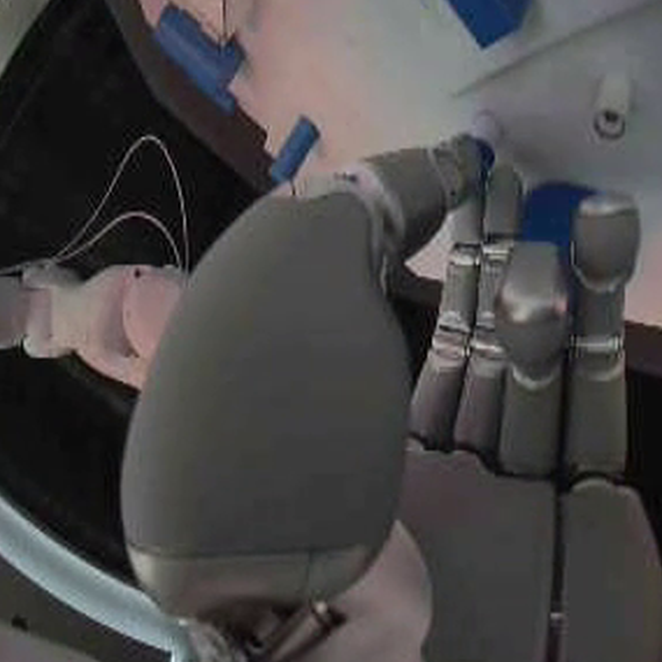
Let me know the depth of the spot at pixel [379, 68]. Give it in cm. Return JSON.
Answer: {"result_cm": 11.4}
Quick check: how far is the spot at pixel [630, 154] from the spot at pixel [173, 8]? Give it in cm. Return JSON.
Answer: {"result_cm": 25.4}
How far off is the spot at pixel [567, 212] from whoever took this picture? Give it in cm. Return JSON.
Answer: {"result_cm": 9.4}
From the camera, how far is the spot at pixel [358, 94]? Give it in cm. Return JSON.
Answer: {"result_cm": 13.8}
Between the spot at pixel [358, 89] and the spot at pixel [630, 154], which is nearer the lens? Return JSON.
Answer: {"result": "spot at pixel [630, 154]"}
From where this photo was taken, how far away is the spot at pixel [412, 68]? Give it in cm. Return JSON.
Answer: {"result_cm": 10.3}
